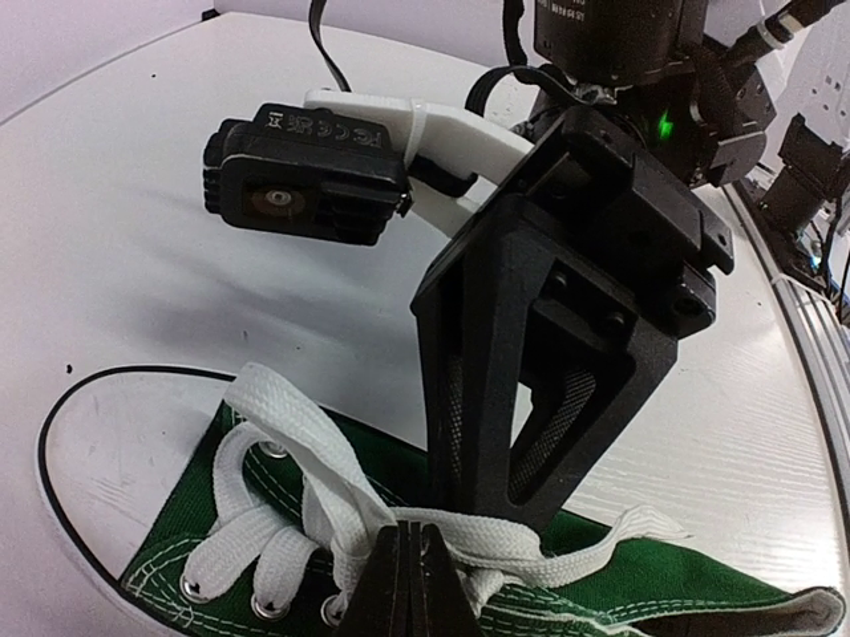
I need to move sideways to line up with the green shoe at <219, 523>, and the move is 5 cm left.
